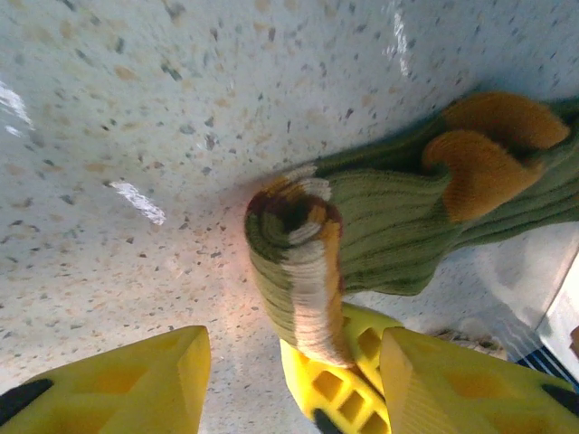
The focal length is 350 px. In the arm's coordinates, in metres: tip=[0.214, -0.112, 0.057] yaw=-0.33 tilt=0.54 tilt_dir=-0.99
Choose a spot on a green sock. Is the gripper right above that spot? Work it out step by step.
Green sock: pixel (366, 219)
Where the gripper would land: (264, 284)
Error right in the picture ≈ 0.049 m
Error up in the picture ≈ -0.008 m (as if seen from straight overhead; perspective puts the point's pixel above the landing spot)
Picture right, in the arm's axes = (cos(yaw), sin(yaw)) = (cos(-0.33), sin(-0.33)) = (0.946, -0.324)
Picture up, in the arm's axes = (-sin(yaw), cos(yaw)) = (0.324, 0.946)
Move = error right × picture right + error up × picture up = 0.049 × (0.946, -0.324) + (-0.008) × (0.324, 0.946) = (0.044, -0.023) m
Target = tip + move = (0.214, -0.112) + (0.044, -0.023) = (0.258, -0.135) m
Length of the move = √(0.044² + (-0.023)²) = 0.050 m
Lined up (within 0.02 m)? 0.050 ≥ 0.02, so no
